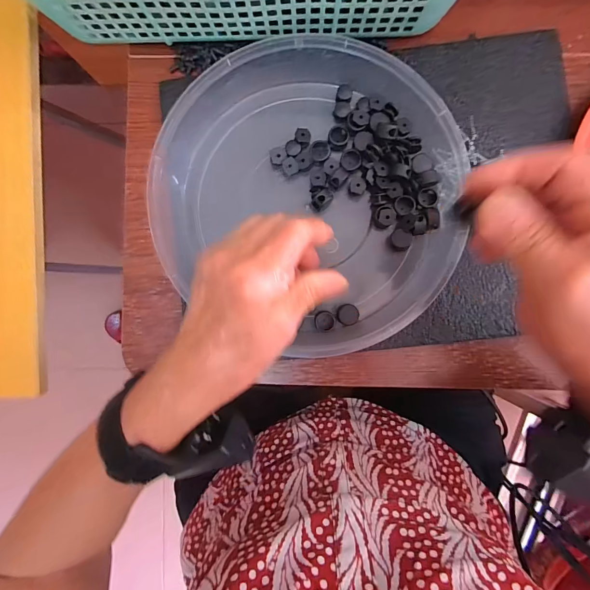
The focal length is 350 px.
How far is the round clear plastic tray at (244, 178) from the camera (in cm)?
27.5
